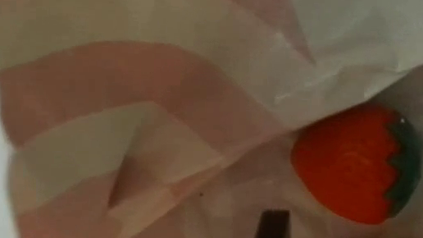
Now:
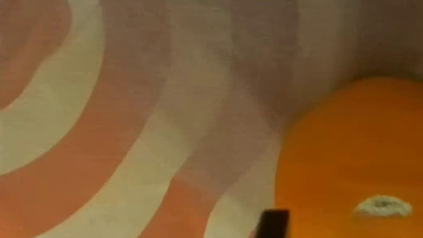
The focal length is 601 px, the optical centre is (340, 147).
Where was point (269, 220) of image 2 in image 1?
on the gripper
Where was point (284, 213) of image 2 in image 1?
on the gripper
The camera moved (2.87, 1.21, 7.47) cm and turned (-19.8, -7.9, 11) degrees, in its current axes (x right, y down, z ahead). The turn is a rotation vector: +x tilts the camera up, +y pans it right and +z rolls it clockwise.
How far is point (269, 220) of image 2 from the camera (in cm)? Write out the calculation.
Same point in image 1: it moves with the camera, so can't triangulate
Depth by eye ≈ 14.7 cm
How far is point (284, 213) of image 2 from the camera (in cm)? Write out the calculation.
Same point in image 1: it moves with the camera, so can't triangulate
Depth by eye ≈ 14.9 cm
